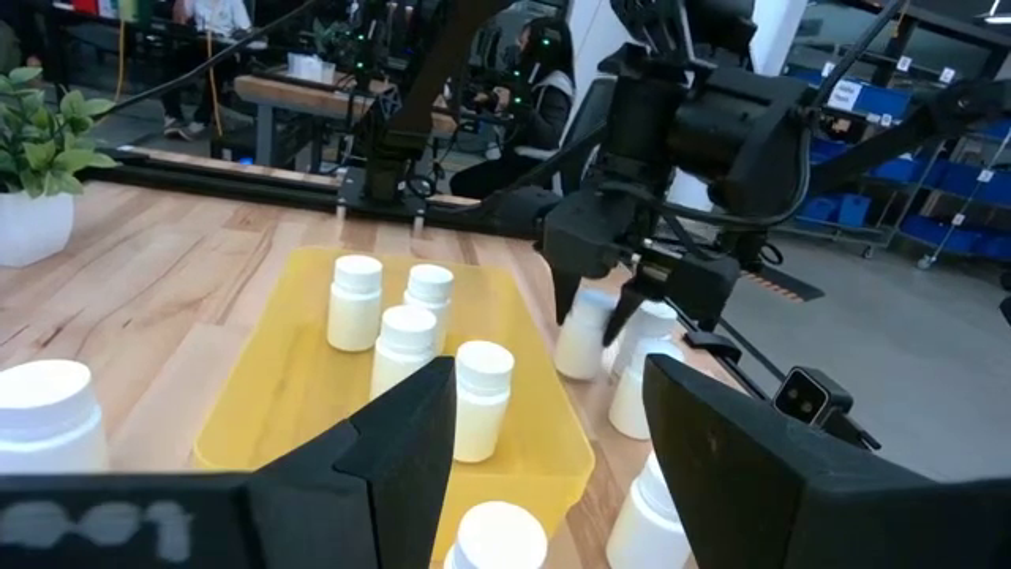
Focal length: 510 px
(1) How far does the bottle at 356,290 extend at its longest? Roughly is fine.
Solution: 8 cm
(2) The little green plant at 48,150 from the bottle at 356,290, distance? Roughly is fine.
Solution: 26 cm
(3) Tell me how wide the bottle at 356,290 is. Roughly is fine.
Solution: 4 cm
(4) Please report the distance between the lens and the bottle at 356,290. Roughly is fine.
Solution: 39 cm
